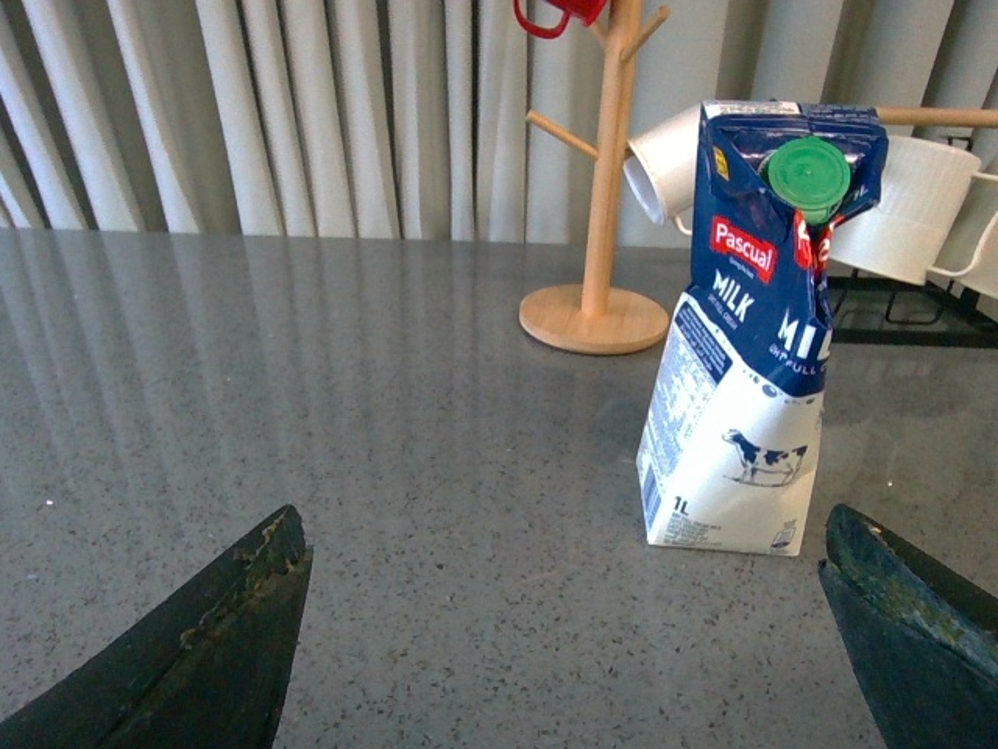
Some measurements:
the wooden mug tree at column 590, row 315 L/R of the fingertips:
Right
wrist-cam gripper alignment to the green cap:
Right: 4.2 inches; up: 0.8 inches
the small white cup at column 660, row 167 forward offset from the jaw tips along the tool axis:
15.3 inches
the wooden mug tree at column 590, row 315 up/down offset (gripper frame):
Down: 5.7 inches
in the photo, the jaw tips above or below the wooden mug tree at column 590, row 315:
Below
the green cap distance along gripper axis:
6.4 inches
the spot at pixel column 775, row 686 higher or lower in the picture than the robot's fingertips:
Lower
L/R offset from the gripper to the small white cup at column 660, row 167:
Right: 4.3 inches
